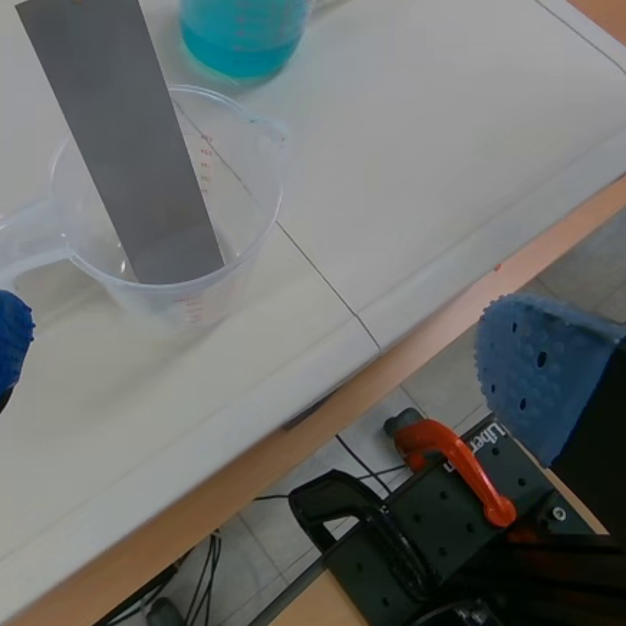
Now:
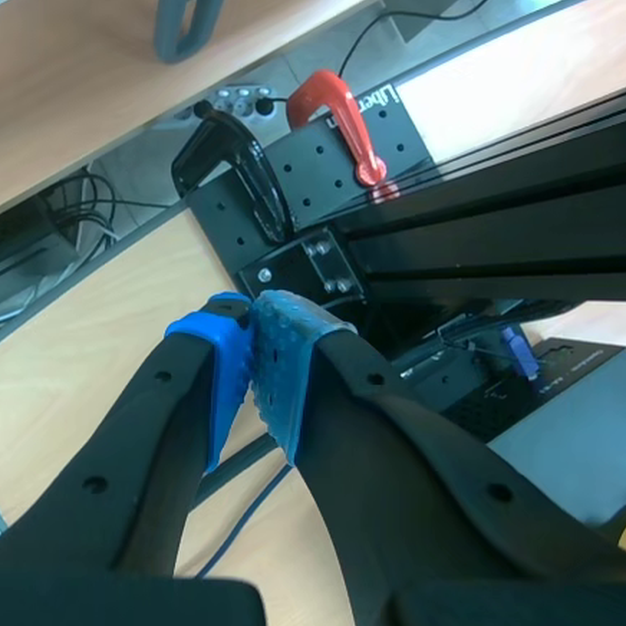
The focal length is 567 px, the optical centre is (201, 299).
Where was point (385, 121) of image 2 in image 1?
[499, 458]
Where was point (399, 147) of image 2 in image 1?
[521, 481]
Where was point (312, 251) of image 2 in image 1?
[465, 616]
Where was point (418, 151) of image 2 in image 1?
[540, 483]
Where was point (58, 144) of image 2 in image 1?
[197, 516]
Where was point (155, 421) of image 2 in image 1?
on the gripper
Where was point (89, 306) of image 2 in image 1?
out of view
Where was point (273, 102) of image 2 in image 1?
hidden
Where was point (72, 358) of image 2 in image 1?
out of view
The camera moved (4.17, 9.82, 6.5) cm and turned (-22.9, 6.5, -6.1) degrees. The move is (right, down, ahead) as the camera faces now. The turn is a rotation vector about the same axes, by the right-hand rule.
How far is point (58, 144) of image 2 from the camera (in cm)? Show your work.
In image 1: (197, 516)
Lens distortion: small
Corrected for the turn = (197, 516) rotated by (22.9, -6.5, 6.1) degrees = (124, 276)
Disparity in y = 276 − 144 = 132 px
Pixels from centre = 276 − 299 = -23 px
Depth = (focal length × move down − pixels from centre × move ahead) ÷ disparity = (567 × 9.82 − (-23) × 6.5) ÷ 132 = (5567.94 − (-149.5)) ÷ 132 = 5717.44 ÷ 132 = 43.3 cm
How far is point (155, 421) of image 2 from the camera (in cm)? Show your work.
In image 1: it moves with the camera, so can't triangulate
Depth by eye ≈ 8.1 cm
